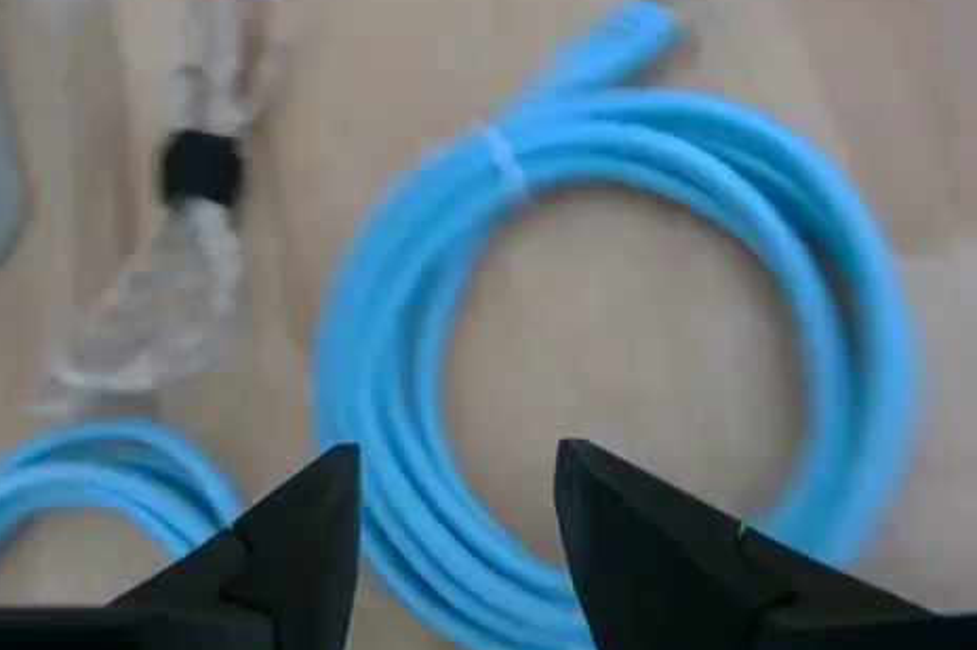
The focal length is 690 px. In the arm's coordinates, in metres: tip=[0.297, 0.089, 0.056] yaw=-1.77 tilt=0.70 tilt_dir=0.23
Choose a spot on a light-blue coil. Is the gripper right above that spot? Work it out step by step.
Light-blue coil: at (620, 369)
Where the gripper would land: (518, 490)
Error right in the image ≈ 0.025 m
Error up in the image ≈ 0.028 m
Image right, in the arm's axes = (cos(yaw), sin(yaw)) = (cos(-1.77), sin(-1.77)) = (-0.198, -0.980)
Image up, in the arm's axes = (-sin(yaw), cos(yaw)) = (0.980, -0.198)
Move = error right * image right + error up * image up = 0.025 * (-0.198, -0.980) + 0.028 * (0.980, -0.198) = (0.022, -0.030) m
Goal = tip + move = (0.297, 0.089) + (0.022, -0.030) = (0.319, 0.059) m
Distance to move = sqrt(0.022^2 + (-0.030)^2) = 0.037 m
Lined up (within 0.02 m)? 0.037 >= 0.02, so no
